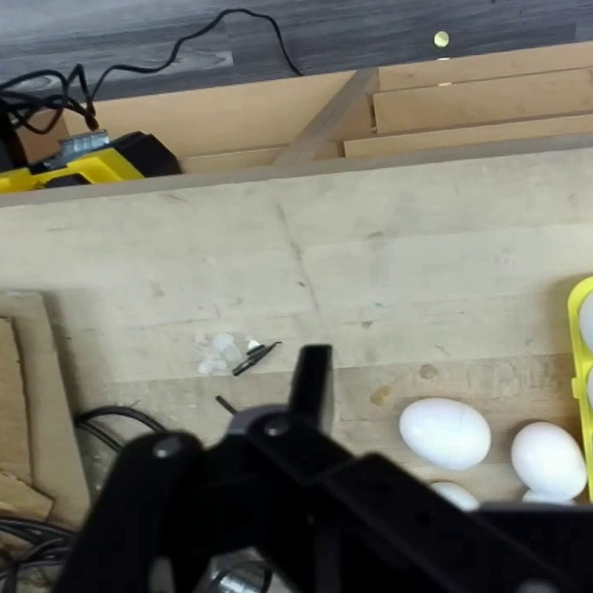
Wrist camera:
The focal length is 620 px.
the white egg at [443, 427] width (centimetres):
4.4
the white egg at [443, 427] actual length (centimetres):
6.2
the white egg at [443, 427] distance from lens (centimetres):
40.6
